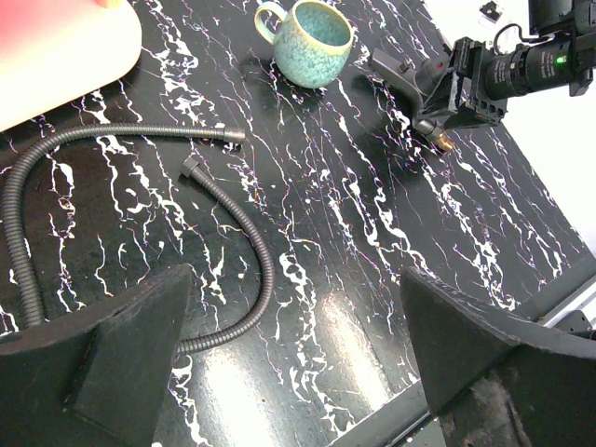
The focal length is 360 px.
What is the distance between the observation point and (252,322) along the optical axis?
1.237ft

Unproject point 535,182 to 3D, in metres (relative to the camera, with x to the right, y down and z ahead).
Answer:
(0.452, -0.086, 0.689)

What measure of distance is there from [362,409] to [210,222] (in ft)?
0.88

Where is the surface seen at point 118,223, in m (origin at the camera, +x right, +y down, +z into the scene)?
(-0.187, -0.003, 0.374)

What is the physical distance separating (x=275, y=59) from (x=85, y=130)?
27.9 centimetres

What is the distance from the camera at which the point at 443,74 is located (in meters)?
0.52

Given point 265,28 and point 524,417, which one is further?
point 265,28

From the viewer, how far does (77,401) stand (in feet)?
0.24

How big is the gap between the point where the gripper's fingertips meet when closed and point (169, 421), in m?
0.26

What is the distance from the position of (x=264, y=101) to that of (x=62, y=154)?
10.26 inches

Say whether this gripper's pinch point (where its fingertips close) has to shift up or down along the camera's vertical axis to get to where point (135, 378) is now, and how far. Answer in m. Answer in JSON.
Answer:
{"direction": "down", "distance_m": 0.023}

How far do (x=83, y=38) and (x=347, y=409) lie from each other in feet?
1.67

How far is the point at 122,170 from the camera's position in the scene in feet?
1.30

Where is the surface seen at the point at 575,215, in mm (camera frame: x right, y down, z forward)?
(539, -22, 699)

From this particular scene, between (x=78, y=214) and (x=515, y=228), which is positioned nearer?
(x=78, y=214)

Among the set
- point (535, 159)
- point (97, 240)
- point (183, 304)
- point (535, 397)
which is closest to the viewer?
point (535, 397)

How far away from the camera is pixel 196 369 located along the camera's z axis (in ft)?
1.15

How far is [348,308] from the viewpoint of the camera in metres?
0.44

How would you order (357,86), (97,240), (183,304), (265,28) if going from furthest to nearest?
(357,86) → (265,28) → (97,240) → (183,304)

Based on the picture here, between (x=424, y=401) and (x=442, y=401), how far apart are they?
0.38 m

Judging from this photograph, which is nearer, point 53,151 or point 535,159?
point 53,151

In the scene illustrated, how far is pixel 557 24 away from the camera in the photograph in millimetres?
415

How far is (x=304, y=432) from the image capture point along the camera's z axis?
1.193 feet

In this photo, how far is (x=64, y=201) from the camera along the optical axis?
36.2cm

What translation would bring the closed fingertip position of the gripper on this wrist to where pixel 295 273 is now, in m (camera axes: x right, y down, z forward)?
(-0.002, 0.035, 0.279)

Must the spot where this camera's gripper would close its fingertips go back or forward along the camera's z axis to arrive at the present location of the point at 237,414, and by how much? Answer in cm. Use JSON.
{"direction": "forward", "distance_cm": 19.8}

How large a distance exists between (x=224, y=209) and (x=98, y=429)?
353 millimetres
